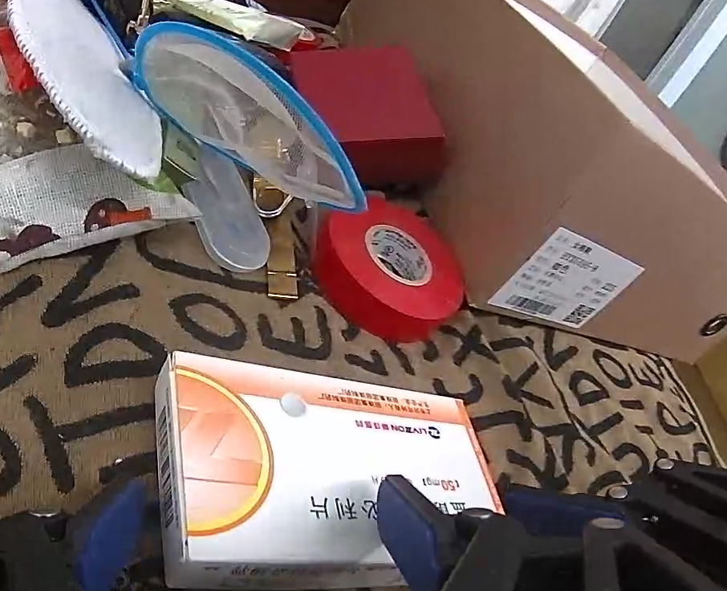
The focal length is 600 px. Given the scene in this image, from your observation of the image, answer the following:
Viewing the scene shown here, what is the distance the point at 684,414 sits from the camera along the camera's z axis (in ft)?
1.120

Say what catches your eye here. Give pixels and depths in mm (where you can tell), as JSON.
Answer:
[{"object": "mesh pouch", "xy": [246, 112]}, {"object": "orange-and-white medicine box", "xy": [318, 473], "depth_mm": 153}]

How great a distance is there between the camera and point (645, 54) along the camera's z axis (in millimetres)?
678

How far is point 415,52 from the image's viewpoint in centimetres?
34.8

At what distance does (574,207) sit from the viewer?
0.804 ft

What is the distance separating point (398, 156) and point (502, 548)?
0.231m

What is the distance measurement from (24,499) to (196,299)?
0.328 ft

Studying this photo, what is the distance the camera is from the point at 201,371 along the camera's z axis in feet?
0.512

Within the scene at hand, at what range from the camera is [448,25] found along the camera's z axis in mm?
322

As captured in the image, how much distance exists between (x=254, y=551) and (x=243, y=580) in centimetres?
1.2

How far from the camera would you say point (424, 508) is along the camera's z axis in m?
0.116

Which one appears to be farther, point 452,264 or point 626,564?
point 452,264

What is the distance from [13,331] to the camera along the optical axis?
0.523 ft

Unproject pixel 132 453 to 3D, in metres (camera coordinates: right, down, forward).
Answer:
(-0.064, 0.044, 0.155)

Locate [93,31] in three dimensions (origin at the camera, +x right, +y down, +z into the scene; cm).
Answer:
(-10.1, -10.6, 20.0)

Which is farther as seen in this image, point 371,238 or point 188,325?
point 371,238

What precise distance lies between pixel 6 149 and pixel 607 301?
29.3cm

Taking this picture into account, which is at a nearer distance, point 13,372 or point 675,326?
point 13,372
